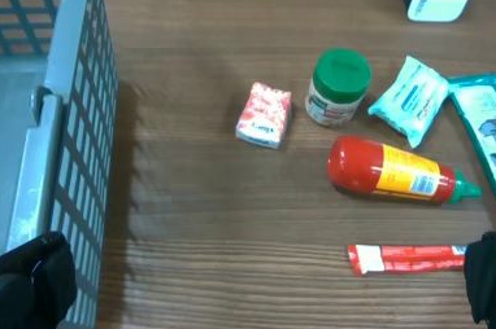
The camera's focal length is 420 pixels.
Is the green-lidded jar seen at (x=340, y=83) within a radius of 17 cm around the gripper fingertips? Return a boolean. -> False
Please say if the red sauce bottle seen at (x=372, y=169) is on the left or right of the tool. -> Right
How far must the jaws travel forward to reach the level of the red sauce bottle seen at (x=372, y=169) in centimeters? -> ~30.9 cm
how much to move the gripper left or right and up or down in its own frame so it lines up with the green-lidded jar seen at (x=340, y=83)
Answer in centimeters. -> Right 7.4 cm / down 11.8 cm
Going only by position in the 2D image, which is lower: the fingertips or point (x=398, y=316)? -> Point (x=398, y=316)
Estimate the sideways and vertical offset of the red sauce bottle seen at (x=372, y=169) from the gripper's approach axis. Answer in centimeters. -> Right 10.4 cm / down 19.1 cm
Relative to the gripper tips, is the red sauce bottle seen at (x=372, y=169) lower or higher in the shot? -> Higher
